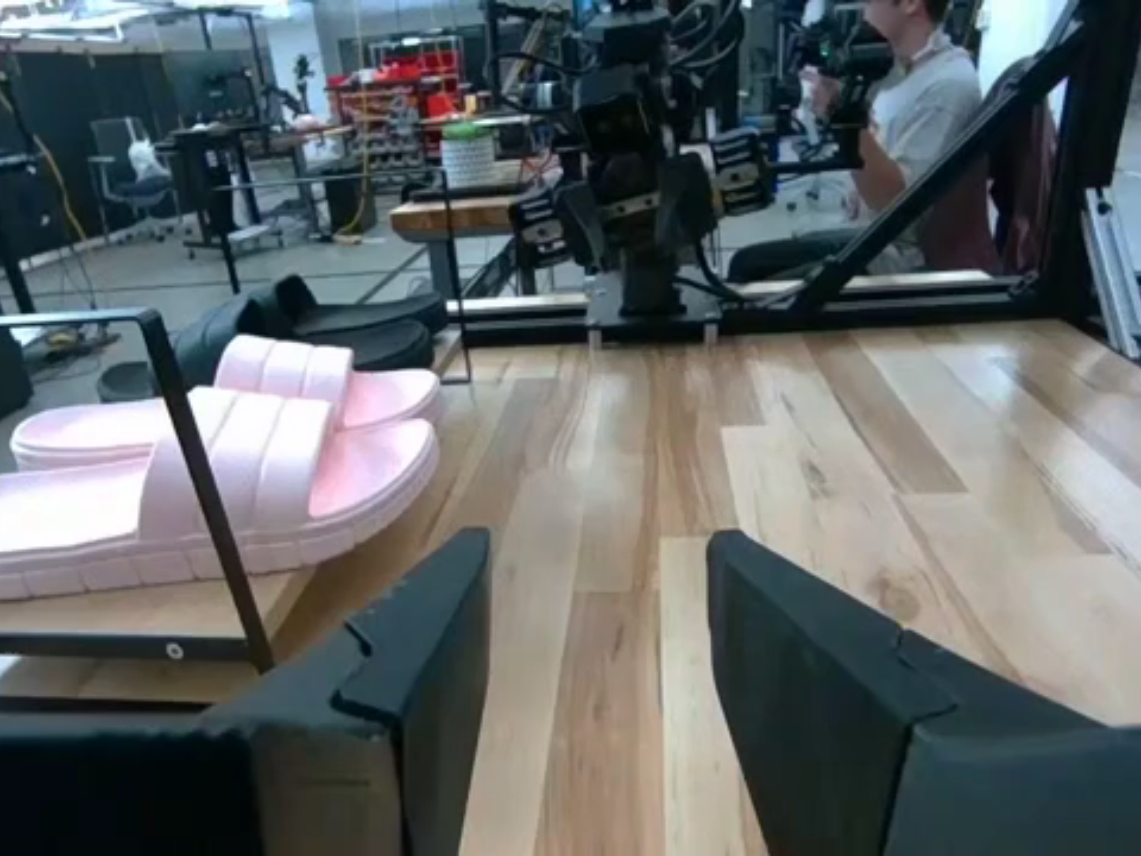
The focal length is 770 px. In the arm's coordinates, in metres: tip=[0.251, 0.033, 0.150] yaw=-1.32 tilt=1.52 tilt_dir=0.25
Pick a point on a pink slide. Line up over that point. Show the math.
Pink slide: pixel (15, 536)
Where the gripper would land: below the image
Gap right in the image: about -0.255 m
Gap up in the image: about 0.204 m
Image right, in the arm's axes = (cos(yaw), sin(yaw)) = (cos(-1.32), sin(-1.32)) = (0.248, -0.969)
Image up, in the arm's axes = (-sin(yaw), cos(yaw)) = (0.969, 0.248)
Move = gap right * image right + gap up * image up = -0.255 * (0.248, -0.969) + 0.204 * (0.969, 0.248) = (0.134, 0.298) m
Goal = tip + move = (0.251, 0.033) + (0.134, 0.298) = (0.385, 0.331) m
Distance to move = sqrt(0.134^2 + 0.298^2) = 0.327 m
Lined up to begin with (within 0.02 m)? 0.327 >= 0.02, so no
